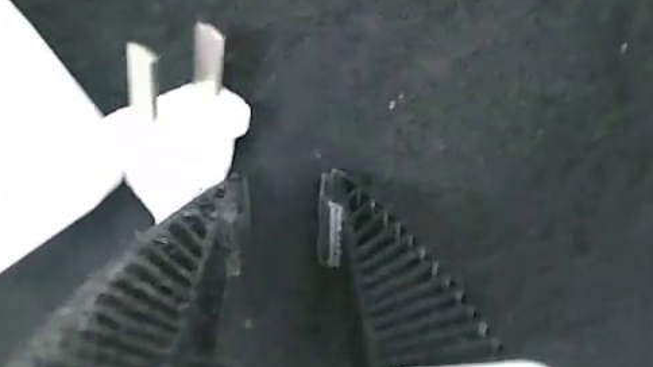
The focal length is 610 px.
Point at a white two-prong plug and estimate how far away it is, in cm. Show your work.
Pixel: (177, 135)
Endpoints: (118, 140), (244, 102)
Span in the image = sqrt((244 - 118)**2 + (140 - 102)**2) = 132 px
True span ~ 2.5 cm
Depth = focal length * true span / span in the image = 610 * 2.5 / 132 = 11.6 cm
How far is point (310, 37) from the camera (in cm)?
11.4
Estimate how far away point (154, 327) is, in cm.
8.9
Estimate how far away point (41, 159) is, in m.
0.111
